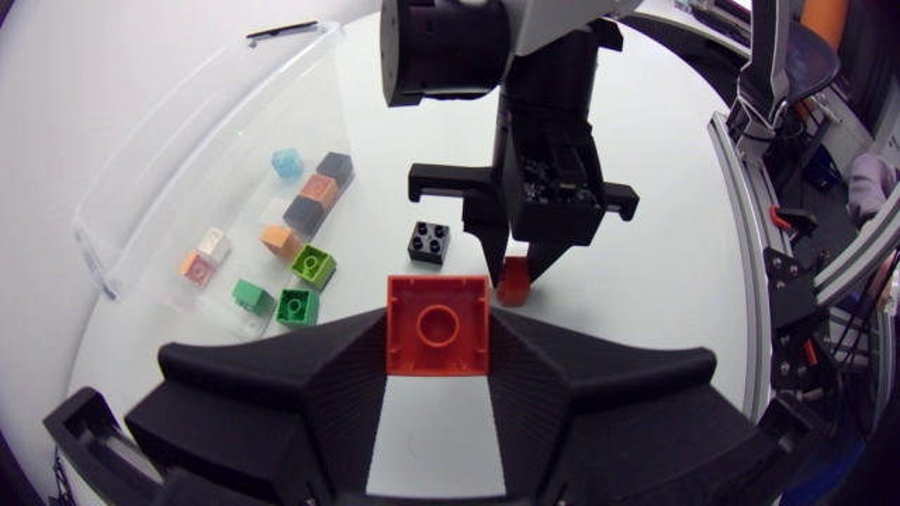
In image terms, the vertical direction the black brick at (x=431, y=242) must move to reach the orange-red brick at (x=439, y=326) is down.
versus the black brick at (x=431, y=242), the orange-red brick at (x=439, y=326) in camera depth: closer
